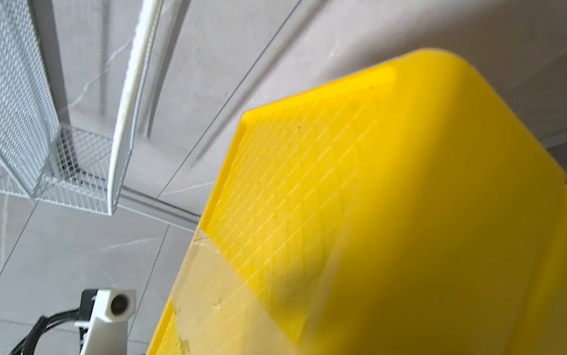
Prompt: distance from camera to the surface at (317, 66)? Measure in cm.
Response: roughly 26.6 cm

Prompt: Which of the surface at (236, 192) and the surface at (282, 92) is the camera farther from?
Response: the surface at (282, 92)

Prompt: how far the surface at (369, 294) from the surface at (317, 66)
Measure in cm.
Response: roughly 22.5 cm

